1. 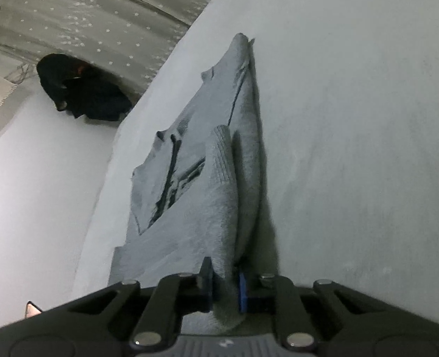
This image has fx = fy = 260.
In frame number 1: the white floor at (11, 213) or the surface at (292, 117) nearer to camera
Of the white floor at (11, 213) and the surface at (292, 117), the lower depth value goes to the surface at (292, 117).
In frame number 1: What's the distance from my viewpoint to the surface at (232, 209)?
Looking through the camera, the surface at (232, 209) is about 14.7 centimeters away.
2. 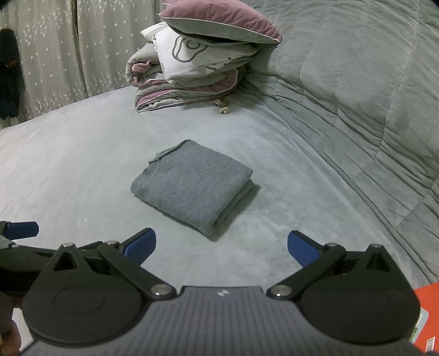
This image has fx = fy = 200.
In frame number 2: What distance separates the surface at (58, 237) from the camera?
The photo places the surface at (58, 237) at a depth of 27.2 centimeters.
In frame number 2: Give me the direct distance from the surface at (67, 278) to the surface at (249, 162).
Going straight from the surface at (67, 278) to the surface at (249, 162) covers 40.8 centimeters.
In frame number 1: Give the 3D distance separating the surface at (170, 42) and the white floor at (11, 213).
The actual distance between the surface at (170, 42) and the white floor at (11, 213) is close to 198.4 centimeters.
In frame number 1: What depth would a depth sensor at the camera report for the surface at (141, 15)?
Relative to the camera, the surface at (141, 15) sits at a depth of 194.2 centimeters.
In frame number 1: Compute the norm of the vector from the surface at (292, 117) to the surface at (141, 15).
The straight-line distance between the surface at (292, 117) and the surface at (141, 15) is 239.5 centimeters.
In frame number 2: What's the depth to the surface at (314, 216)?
The distance between the camera and the surface at (314, 216) comes out to 31.3 centimeters.
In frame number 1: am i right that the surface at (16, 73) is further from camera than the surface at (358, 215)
Yep
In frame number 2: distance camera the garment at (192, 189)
The garment at (192, 189) lies at roughly 33.2 centimeters from the camera.
